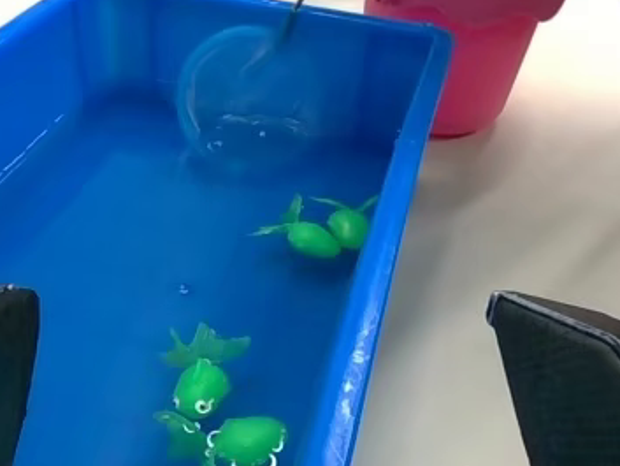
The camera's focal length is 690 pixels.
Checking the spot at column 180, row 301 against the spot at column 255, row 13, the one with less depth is the spot at column 180, row 301.
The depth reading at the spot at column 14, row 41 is 11.5 inches.
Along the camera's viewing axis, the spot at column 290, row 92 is 13.7 inches out.
